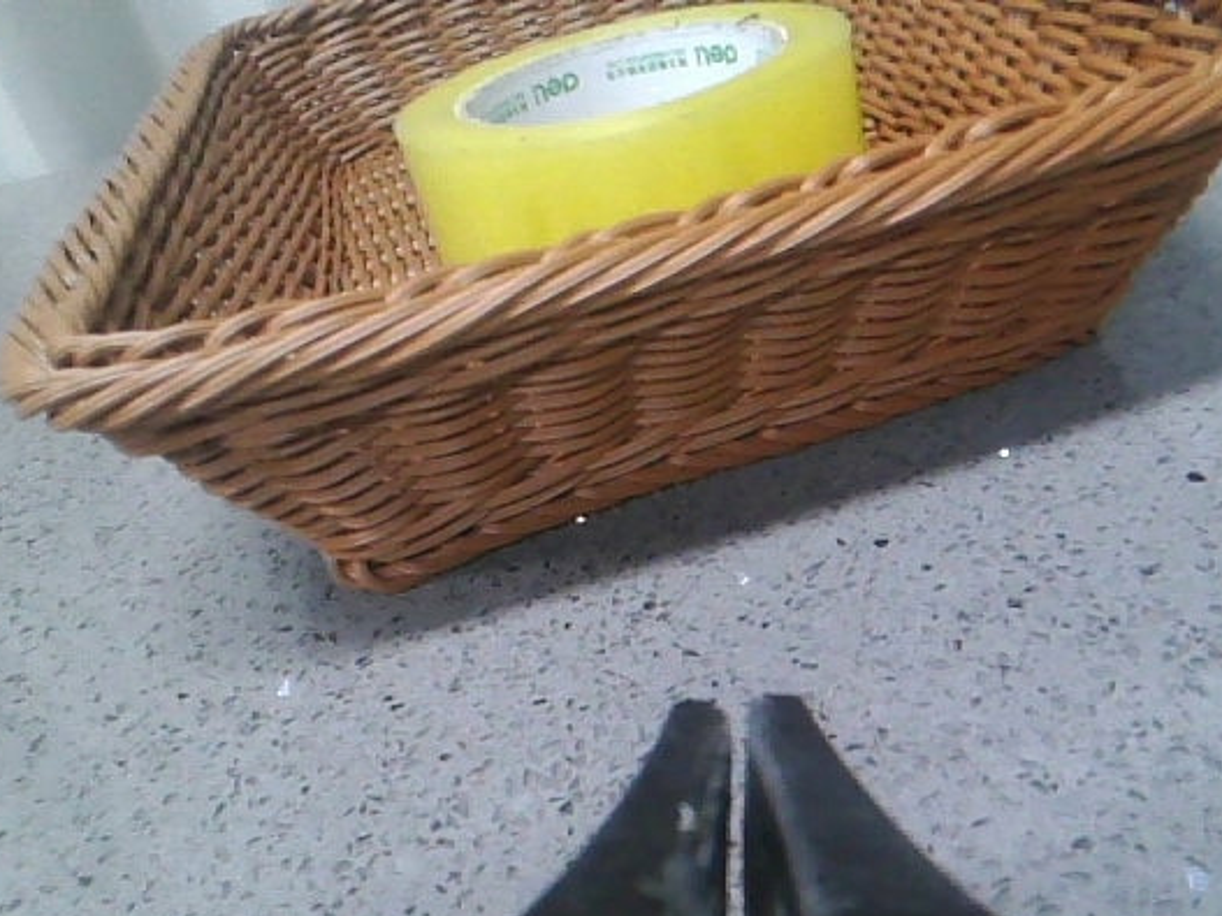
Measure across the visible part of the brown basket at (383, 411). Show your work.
Actual size ≈ 20.9 cm
Edges: (31, 295), (1118, 295)
Size in the image = 1118 - 31 = 1087 px
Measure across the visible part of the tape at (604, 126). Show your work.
Actual size ≈ 10.3 cm
Edges: (413, 179), (851, 60)
Size in the image = √((851 - 413)² + (179 - 60)²) = 454 px
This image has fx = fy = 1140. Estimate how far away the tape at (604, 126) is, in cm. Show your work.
Depth = focal length × actual size / size in the image = 1140 × 10.3 / 454 = 25.9 cm
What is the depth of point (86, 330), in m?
0.191
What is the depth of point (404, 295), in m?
0.174
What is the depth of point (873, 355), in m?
0.226
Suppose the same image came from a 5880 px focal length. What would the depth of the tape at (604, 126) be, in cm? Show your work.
Depth = focal length × actual size / size in the image = 5880 × 10.3 / 454 = 133.4 cm
